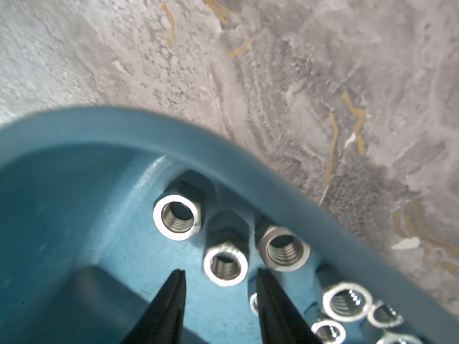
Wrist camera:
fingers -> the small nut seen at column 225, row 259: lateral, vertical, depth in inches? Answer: right by 0.0 in; up by 0.1 in; forward by 0.4 in
